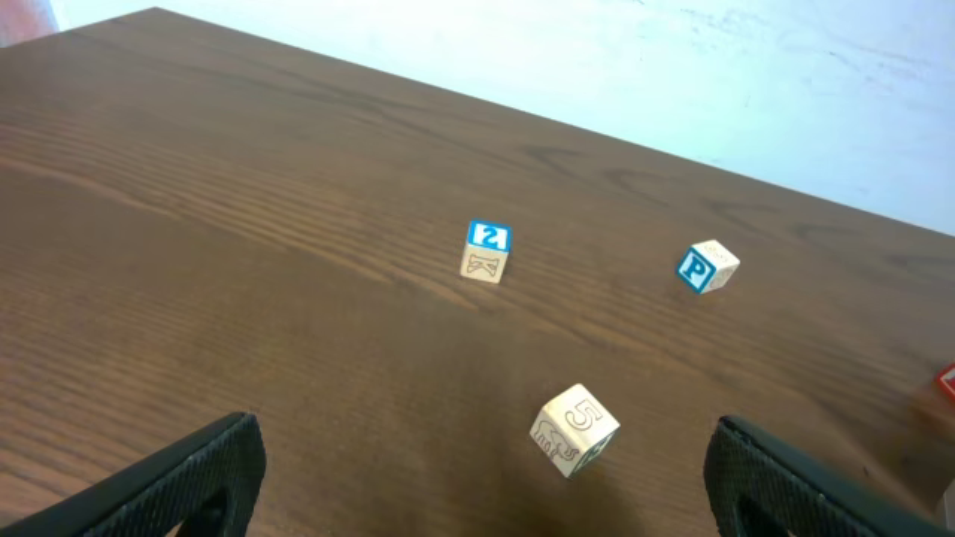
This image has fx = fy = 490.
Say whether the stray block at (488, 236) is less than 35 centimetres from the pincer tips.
Yes.
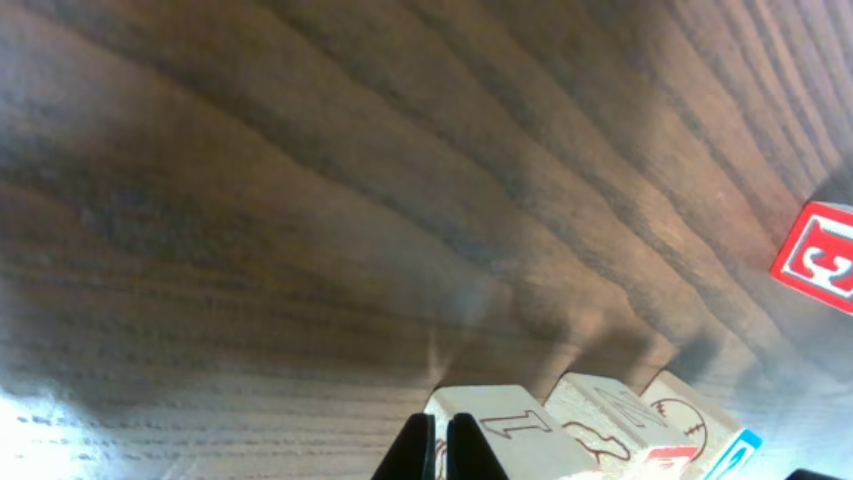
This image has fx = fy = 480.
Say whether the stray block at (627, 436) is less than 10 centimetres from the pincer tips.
Yes.
